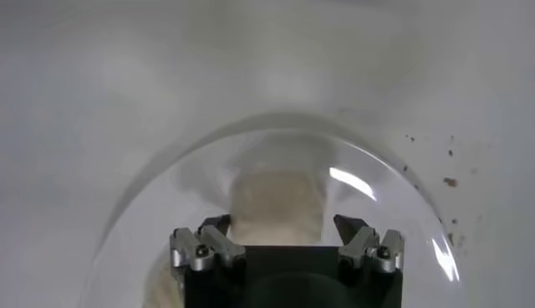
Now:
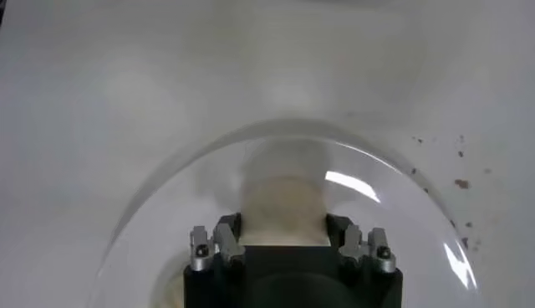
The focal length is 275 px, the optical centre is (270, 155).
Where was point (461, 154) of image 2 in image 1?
[450, 153]
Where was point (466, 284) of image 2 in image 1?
[450, 278]
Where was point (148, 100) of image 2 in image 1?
[139, 88]
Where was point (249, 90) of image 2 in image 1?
[245, 82]
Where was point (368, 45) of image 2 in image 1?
[365, 41]
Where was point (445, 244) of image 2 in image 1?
[433, 240]
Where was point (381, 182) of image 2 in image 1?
[375, 179]
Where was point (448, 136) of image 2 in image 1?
[439, 134]
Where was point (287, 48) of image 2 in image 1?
[285, 41]
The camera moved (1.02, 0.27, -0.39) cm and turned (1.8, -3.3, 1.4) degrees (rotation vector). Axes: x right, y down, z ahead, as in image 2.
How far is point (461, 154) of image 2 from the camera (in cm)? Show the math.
Match in image 1: (450, 153)
Lens distortion: small
Corrected for the turn = (450, 153) rotated by (-1.8, 3.3, -1.4) degrees = (474, 157)
Disparity in x = 474 − 461 = 13 px
Pixels from centre = 474 − 270 = 204 px
Depth = (focal length × move right − pixels from centre × move ahead) / disparity = (275 × 1.02 − 204 × (-0.39)) / 13 = (280.5 − (-79.56)) / 13 = 360.06 / 13 = 27.7 cm
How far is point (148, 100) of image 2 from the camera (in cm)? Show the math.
Match in image 1: (139, 88)
Lens distortion: small
Corrected for the turn = (139, 88) rotated by (-1.8, 3.3, -1.4) degrees = (157, 102)
Disparity in x = 157 − 148 = 9 px, too small to triangulate
Depth by eye ≈ 25.2 cm
